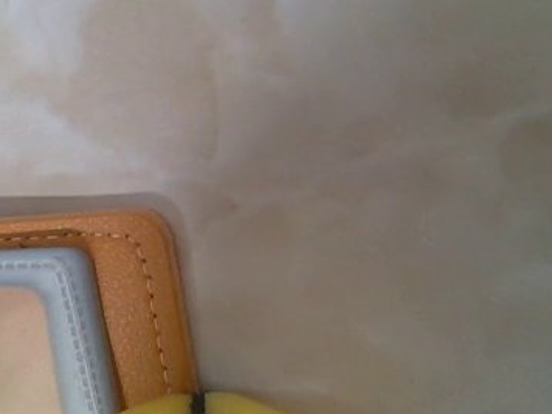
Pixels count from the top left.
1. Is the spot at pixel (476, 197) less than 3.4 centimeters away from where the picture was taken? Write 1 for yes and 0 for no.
0
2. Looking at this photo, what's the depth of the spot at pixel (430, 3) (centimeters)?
7.1 centimeters
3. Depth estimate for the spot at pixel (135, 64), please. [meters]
0.080 meters
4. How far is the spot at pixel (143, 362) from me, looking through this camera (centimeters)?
9.0 centimeters
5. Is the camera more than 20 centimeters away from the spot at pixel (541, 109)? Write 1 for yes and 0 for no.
0
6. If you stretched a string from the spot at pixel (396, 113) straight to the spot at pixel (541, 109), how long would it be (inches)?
0.6 inches
